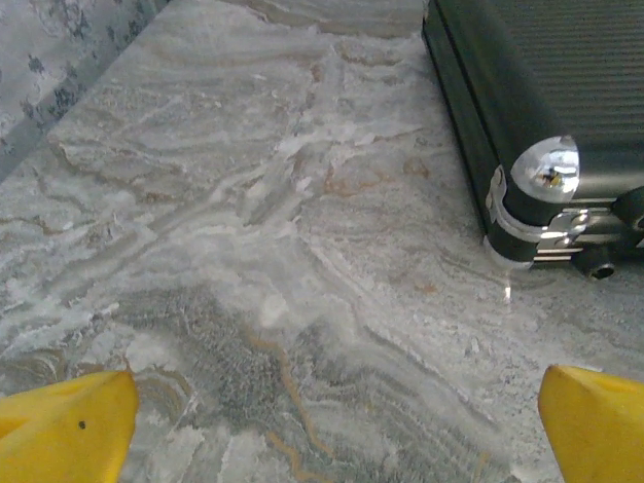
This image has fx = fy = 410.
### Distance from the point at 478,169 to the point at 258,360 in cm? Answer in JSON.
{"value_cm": 12.4}

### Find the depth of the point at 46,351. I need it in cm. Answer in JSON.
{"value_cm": 17.0}

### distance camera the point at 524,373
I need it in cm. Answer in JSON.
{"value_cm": 14.9}

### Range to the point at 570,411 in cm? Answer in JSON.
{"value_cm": 8.1}

